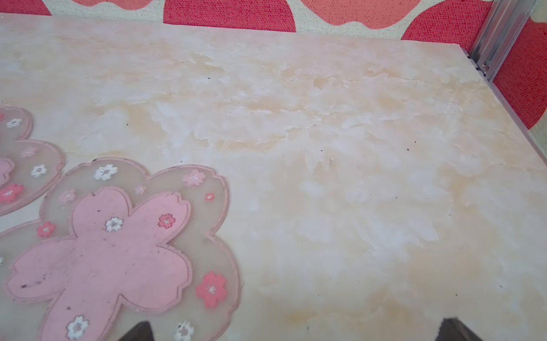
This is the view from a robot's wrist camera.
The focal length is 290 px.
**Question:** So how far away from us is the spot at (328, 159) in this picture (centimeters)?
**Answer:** 23.4 centimeters

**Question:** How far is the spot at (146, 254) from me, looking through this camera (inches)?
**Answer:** 7.2 inches

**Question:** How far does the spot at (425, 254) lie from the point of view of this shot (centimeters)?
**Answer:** 18.1 centimeters

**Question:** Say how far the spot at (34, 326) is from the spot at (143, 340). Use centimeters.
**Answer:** 10.6 centimeters

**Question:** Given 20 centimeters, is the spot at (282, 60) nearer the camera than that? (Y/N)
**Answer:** N

